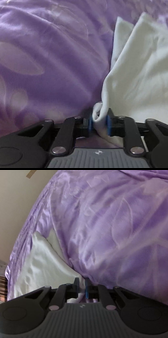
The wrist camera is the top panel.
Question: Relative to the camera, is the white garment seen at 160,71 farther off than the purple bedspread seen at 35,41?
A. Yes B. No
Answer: A

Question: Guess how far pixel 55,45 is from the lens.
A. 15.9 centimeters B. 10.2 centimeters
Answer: A

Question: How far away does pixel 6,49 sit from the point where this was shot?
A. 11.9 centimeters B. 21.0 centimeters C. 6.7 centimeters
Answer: A

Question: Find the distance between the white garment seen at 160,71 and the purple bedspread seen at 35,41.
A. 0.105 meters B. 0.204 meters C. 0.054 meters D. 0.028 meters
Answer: B

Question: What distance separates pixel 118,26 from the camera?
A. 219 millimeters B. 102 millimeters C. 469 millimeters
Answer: A

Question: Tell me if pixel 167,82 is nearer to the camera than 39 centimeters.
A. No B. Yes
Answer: B

